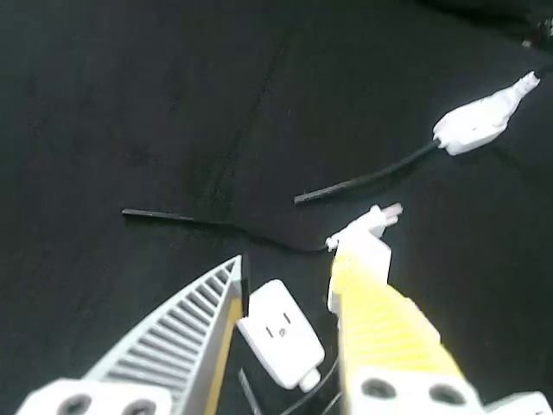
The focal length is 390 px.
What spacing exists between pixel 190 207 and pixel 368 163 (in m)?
0.13

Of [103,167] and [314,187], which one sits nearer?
[103,167]

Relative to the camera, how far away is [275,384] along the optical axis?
209mm

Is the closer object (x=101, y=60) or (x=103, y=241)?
(x=103, y=241)

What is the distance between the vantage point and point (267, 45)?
31.6 cm

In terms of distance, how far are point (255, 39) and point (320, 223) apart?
16.3cm

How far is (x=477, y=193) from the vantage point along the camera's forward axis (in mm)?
292

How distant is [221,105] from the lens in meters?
0.28

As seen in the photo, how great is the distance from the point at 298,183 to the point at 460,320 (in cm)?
13.2

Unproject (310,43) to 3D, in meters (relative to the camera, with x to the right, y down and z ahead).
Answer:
(0.036, -0.132, 0.327)

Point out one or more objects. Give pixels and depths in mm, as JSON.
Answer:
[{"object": "white outlet socket", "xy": [278, 334], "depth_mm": 201}]

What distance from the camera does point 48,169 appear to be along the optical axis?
9.31 inches

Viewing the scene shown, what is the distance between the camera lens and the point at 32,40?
27.4 cm

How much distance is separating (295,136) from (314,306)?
0.395 feet

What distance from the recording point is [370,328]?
0.302 feet

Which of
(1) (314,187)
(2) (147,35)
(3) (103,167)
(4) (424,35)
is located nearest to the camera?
(3) (103,167)

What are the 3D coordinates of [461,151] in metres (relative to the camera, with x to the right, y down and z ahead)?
(0.149, -0.039, 0.302)

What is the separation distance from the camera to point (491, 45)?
1.212 ft
